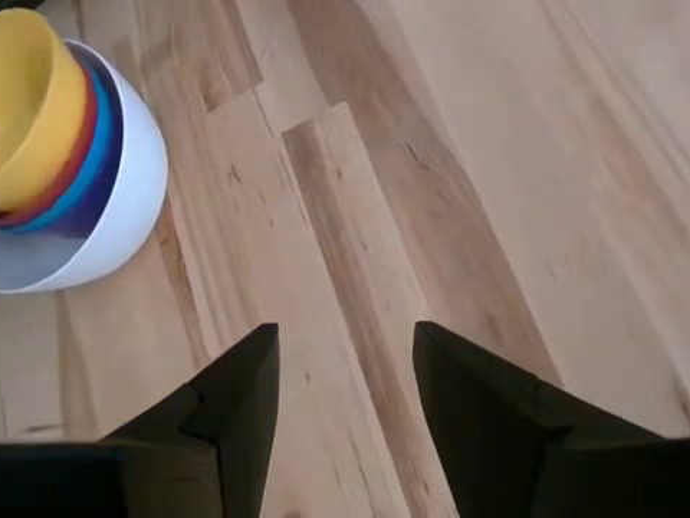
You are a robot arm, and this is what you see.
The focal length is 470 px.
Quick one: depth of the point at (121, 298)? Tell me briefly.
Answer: Somewhere near 303 mm.
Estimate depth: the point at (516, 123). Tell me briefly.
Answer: Around 243 mm.
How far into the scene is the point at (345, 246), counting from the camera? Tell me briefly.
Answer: Close to 261 mm.
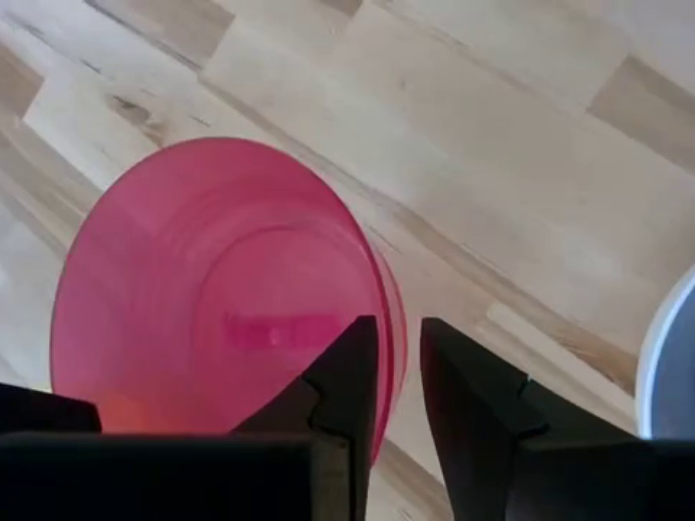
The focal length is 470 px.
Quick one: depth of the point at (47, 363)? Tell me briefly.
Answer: Somewhere near 295 mm.
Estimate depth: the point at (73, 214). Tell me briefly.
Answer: Around 293 mm.
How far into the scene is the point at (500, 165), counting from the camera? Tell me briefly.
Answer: Close to 223 mm.
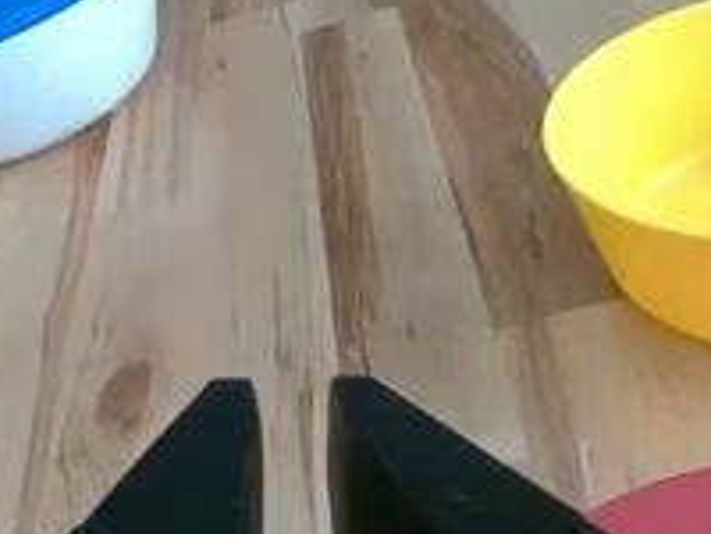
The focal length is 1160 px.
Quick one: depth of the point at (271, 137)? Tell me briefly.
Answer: Somewhere near 456 mm.
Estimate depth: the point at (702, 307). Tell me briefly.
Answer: Around 293 mm.
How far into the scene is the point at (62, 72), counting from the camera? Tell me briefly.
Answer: Close to 475 mm.
